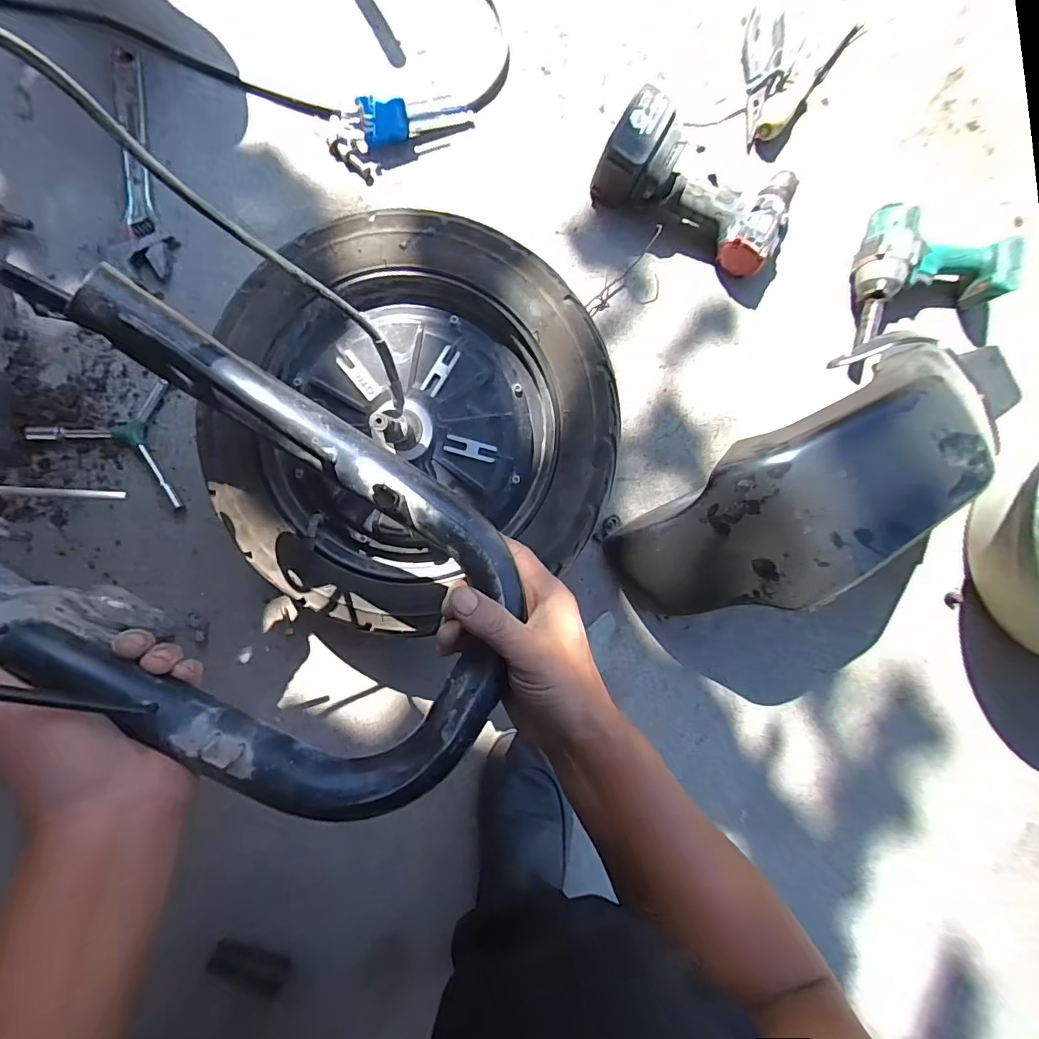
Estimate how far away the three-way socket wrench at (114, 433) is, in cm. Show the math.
Edge pixels: (22, 431), (184, 509)
Physical span across the view ≈ 19.2 cm
Span in pixels = √((184 - 22)² + (509 - 431)²) = 180 px
Focal length ≈ 480 px
Depth = focal length × physical span / span in pixels = 480 × 19.2 / 180 = 51.2 cm
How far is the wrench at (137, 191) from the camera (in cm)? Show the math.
Edge pixels: (137, 54), (136, 274)
Physical span across the view ≈ 25.0 cm
Span in pixels = √((137 - 136)² + (274 - 54)²) = 220 px
Depth = focal length × physical span / span in pixels = 480 × 25.0 / 220 = 54.5 cm
